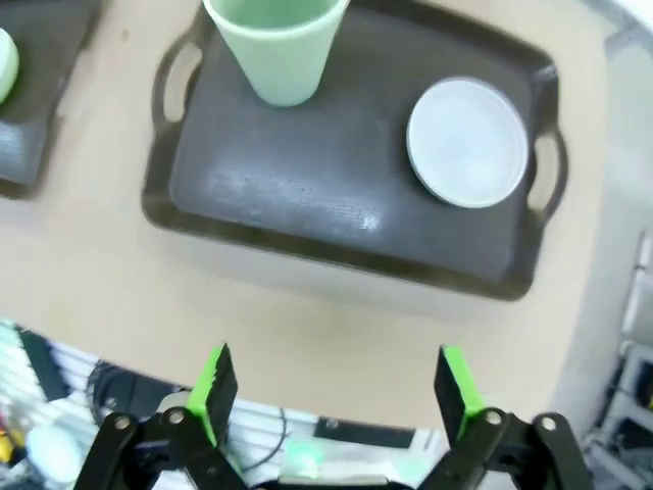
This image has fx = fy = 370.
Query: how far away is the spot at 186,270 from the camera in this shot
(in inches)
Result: The depth is 13.6 in.
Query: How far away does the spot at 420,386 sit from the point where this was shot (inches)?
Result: Somewhere near 14.6 in.
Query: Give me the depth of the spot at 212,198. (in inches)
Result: It's roughly 13.2 in from the lens.
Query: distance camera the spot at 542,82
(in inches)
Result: Its depth is about 13.5 in.
